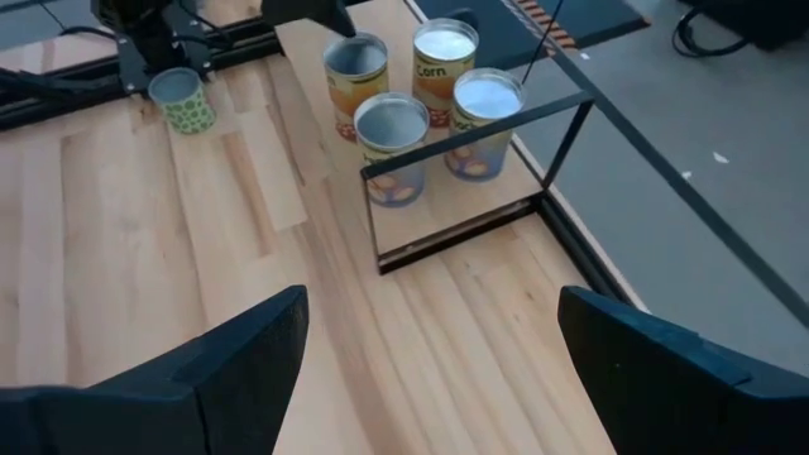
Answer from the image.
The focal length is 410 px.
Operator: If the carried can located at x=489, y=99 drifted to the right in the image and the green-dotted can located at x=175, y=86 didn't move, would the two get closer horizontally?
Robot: no
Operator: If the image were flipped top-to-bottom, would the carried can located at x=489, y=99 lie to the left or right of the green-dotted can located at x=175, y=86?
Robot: right
